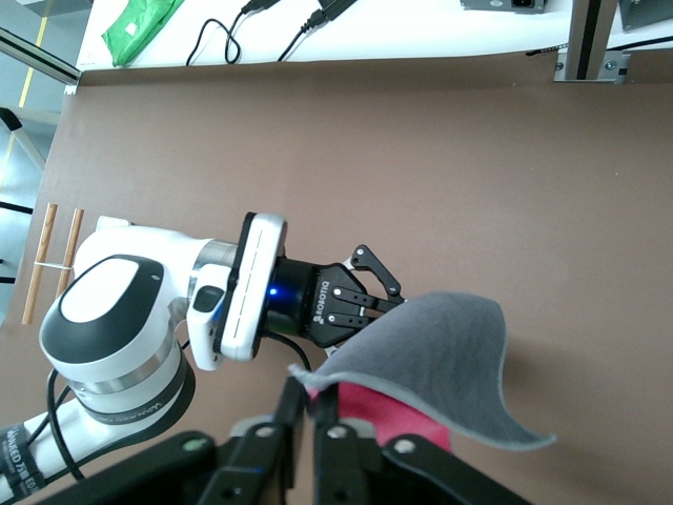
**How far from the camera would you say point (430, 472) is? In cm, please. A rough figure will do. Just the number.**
10

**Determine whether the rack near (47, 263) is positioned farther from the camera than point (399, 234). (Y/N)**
Y.

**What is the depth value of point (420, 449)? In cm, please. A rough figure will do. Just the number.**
11

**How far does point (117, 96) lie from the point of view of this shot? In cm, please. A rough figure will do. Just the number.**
103

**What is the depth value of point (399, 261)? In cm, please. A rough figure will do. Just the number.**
62

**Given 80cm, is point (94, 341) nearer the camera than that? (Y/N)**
Y.

